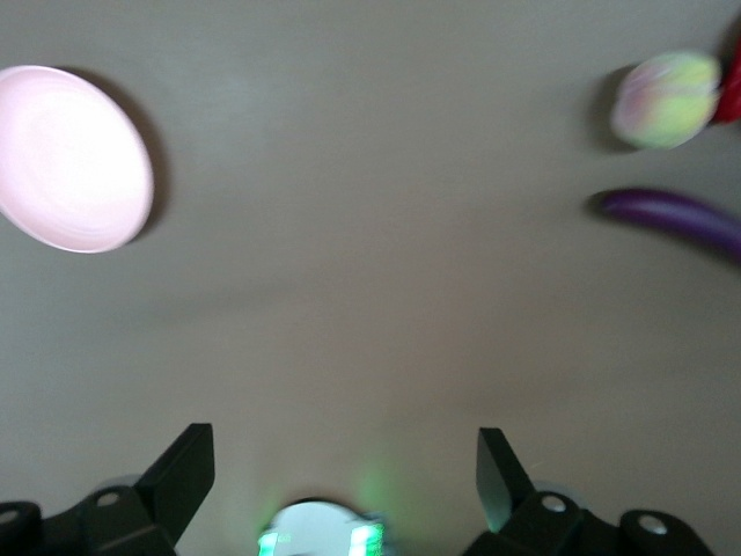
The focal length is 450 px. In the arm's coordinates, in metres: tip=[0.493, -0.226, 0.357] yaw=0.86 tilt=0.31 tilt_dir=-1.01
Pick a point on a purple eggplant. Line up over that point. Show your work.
Purple eggplant: at (686, 217)
Where the gripper would land: (393, 217)
Gap right in the image ~ 0.289 m
Gap up in the image ~ 0.009 m
Image right, in the arm's axes = (cos(yaw), sin(yaw)) = (cos(0.86), sin(0.86)) = (0.652, 0.758)
Image up, in the arm's axes = (-sin(yaw), cos(yaw)) = (-0.758, 0.652)
Move = gap right * image right + gap up * image up = 0.289 * (0.652, 0.758) + 0.009 * (-0.758, 0.652) = (0.182, 0.225) m
New position = tip + move = (0.493, -0.226) + (0.182, 0.225) = (0.675, -0.001) m
Length of the move = sqrt(0.182**2 + 0.225**2) = 0.289 m
Already lined up (within 0.02 m)? 0.289 >= 0.02, so no
